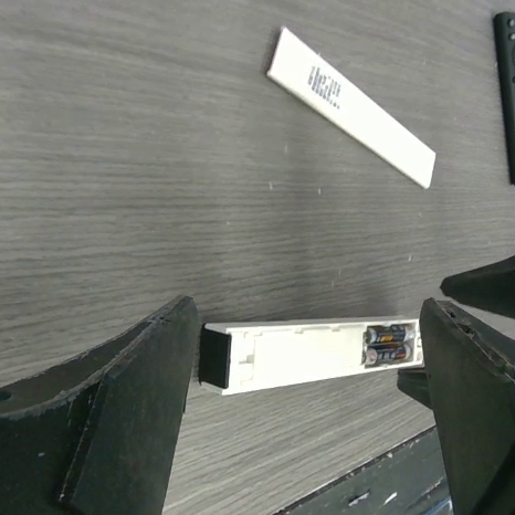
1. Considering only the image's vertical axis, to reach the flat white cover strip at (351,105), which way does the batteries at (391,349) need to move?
up
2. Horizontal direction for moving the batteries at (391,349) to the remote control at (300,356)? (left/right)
left
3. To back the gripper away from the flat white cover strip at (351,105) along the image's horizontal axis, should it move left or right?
left
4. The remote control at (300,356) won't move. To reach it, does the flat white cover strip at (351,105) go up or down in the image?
down
